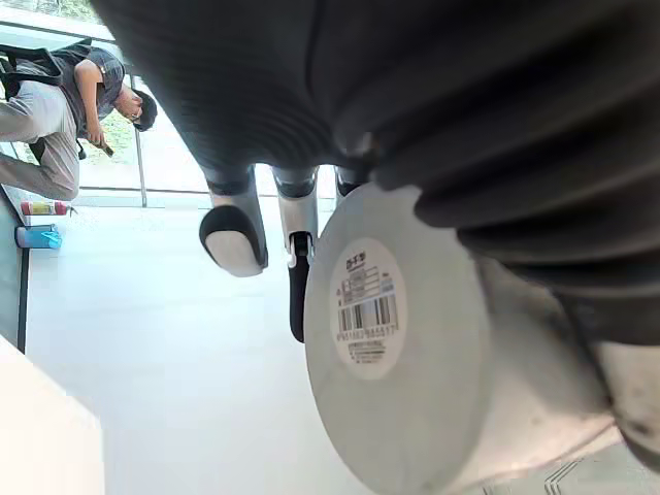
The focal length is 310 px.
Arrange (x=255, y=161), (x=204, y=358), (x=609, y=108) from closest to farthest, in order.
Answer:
(x=609, y=108) < (x=255, y=161) < (x=204, y=358)

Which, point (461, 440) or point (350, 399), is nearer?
point (461, 440)

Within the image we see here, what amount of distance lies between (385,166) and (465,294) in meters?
0.03

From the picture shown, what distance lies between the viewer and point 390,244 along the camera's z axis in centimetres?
8.0

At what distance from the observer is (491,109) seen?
0.05 metres

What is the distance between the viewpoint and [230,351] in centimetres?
140.3

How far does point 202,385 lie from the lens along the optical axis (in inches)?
50.68

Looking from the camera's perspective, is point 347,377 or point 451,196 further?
point 347,377

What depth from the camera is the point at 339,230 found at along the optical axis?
9.8 cm

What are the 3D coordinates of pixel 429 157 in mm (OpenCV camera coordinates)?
(16, -18, 56)

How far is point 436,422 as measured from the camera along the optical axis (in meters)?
0.07

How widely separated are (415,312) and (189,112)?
0.07m

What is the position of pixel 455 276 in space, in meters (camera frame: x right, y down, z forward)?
(0.024, 0.004, 0.064)

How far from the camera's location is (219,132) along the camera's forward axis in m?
0.08

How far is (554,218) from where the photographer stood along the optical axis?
5.1 cm

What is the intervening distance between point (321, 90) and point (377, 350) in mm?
63

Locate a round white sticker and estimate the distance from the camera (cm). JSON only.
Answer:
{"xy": [368, 301], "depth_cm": 8.7}

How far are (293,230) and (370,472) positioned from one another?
108 millimetres
